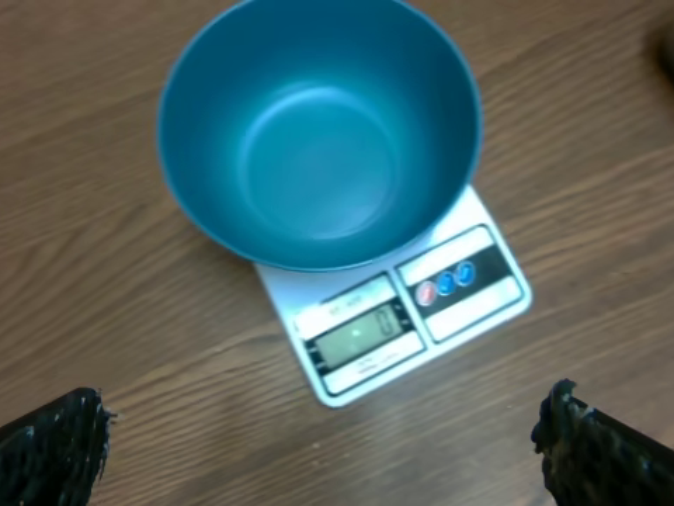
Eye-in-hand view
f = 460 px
What distance separates the surface at (378, 335) from the camera?
11.3in.
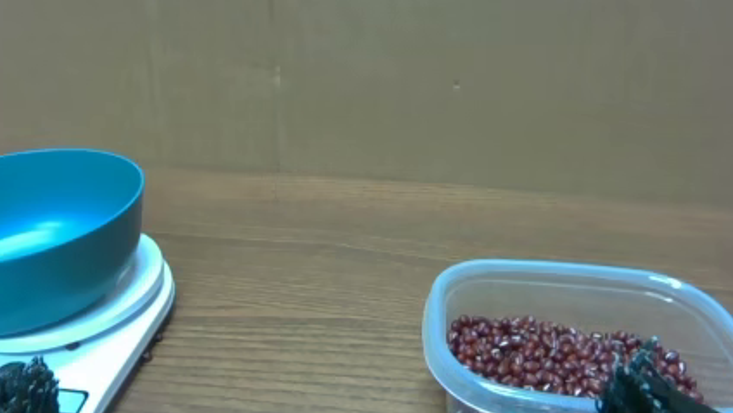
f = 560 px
What distance separates the surface at (395, 261) from the camera?
19.1in.
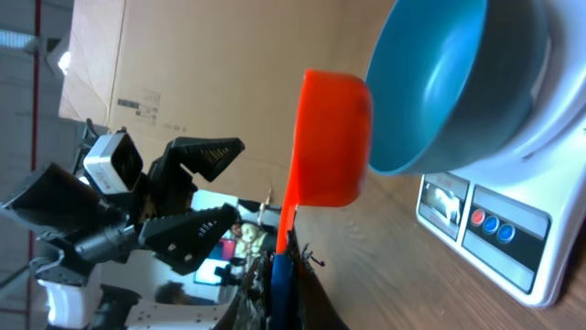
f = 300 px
What distance separates the surface at (412, 273) from the camera?
13.2in.
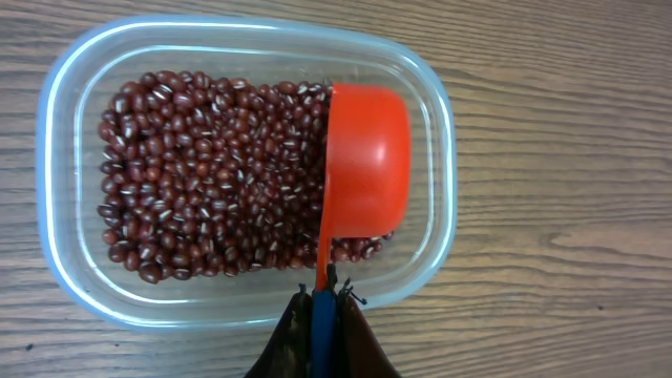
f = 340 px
What distance separates the surface at (504, 223) from the camera?
9.8in.
